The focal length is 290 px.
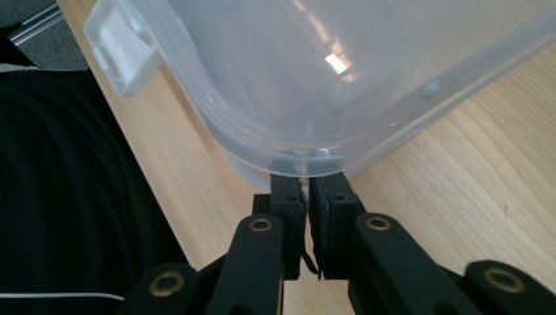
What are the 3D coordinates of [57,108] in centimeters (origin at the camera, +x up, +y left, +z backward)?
(4.6, 20.4, -26.2)

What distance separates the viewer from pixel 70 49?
1.06 meters

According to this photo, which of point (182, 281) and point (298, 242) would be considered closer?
point (182, 281)

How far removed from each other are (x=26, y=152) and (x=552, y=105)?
401 millimetres

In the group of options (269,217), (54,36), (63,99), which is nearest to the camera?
(269,217)

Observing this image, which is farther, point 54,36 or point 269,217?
point 54,36

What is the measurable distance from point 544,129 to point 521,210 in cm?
6.6

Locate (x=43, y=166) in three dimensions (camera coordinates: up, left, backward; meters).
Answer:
(-0.007, 0.181, -0.219)

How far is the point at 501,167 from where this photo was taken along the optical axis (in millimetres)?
211

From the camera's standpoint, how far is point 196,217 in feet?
0.75

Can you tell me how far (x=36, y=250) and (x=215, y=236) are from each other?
0.12m

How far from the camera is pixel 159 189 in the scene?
23.8 cm

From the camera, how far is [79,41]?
0.29 m

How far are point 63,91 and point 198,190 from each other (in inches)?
7.42

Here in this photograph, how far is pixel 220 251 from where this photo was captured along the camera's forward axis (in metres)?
0.22

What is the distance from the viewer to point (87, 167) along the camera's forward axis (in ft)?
0.79

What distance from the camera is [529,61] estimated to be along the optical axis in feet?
0.74

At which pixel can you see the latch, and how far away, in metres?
(122, 45), 0.193 metres
